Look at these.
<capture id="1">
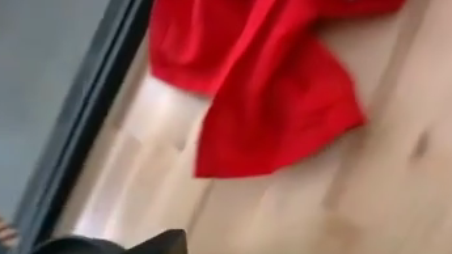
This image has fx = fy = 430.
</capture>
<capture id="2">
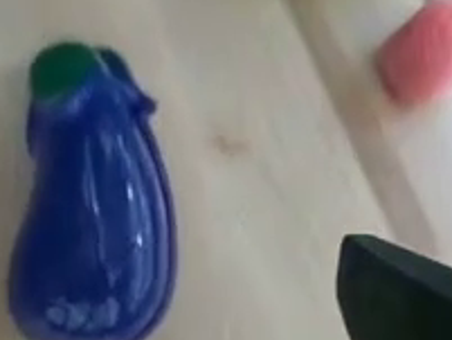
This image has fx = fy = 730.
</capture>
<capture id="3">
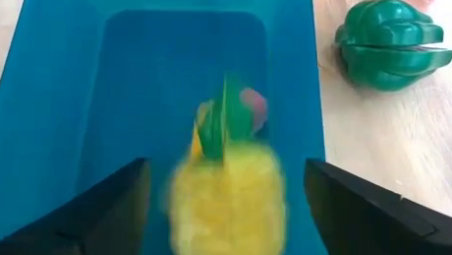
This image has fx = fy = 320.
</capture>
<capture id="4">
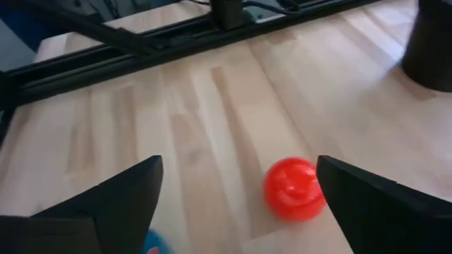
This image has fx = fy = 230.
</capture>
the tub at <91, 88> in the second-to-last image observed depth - 189 mm.
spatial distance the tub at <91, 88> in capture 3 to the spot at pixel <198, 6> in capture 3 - 86 mm.
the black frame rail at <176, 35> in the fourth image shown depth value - 375 mm.
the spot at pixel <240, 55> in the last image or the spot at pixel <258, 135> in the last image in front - The spot at pixel <258, 135> in the last image.
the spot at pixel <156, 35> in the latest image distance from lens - 374 mm.
